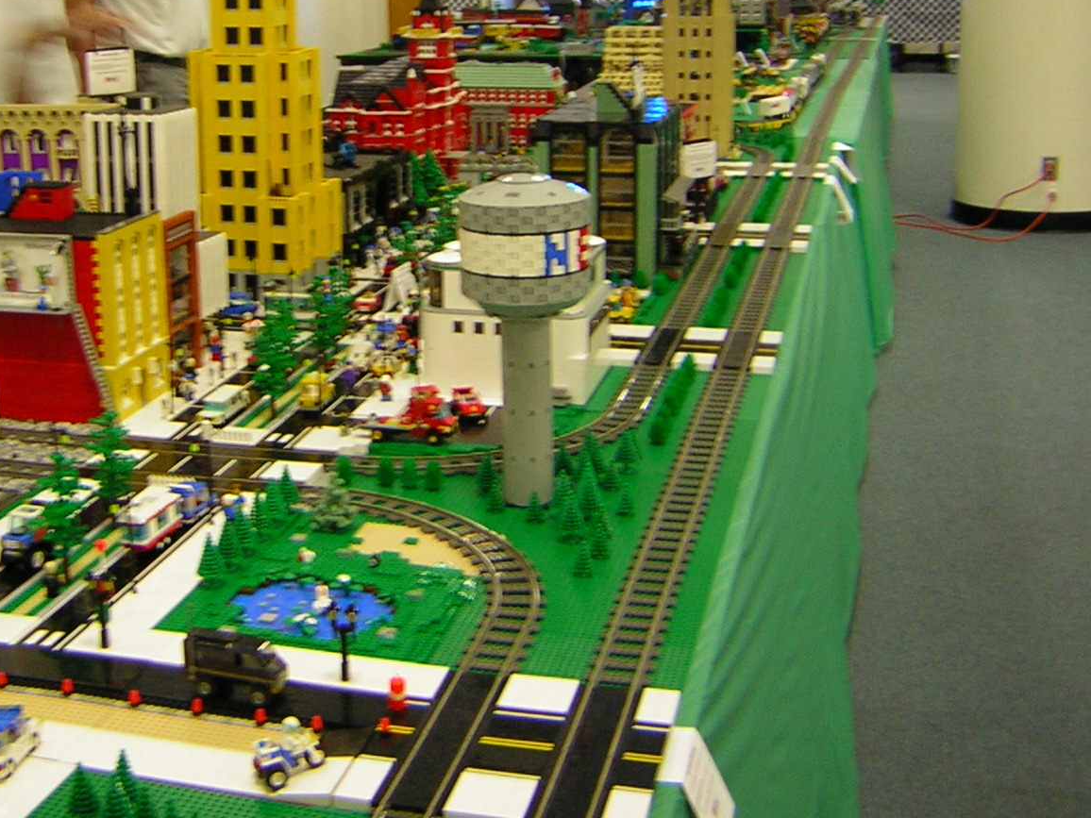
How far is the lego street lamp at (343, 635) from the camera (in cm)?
154.7
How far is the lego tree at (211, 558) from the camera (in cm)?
181.5
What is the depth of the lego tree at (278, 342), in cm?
236.8
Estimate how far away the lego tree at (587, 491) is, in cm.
192.3
